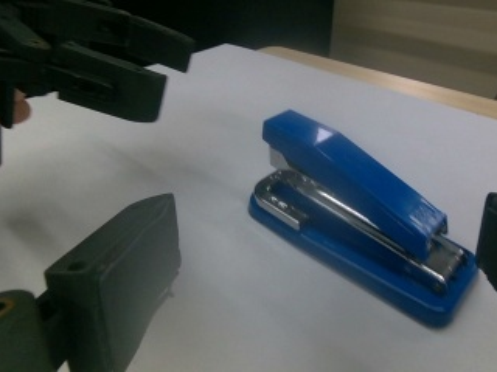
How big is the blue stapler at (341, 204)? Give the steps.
True size: about 12.7 cm
Endpoints: (270, 160), (469, 284)
Apparent size = sqrt((469 - 270)^2 + (284 - 160)^2) = 234 px
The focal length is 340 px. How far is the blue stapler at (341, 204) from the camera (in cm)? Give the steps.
Depth = focal length * true size / apparent size = 340 * 12.7 / 234 = 18.5 cm
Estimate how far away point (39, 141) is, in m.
0.30
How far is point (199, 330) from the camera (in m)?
0.15
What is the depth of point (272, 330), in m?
0.15
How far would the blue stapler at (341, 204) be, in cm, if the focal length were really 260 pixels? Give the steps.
Depth = focal length * true size / apparent size = 260 * 12.7 / 234 = 14.1 cm
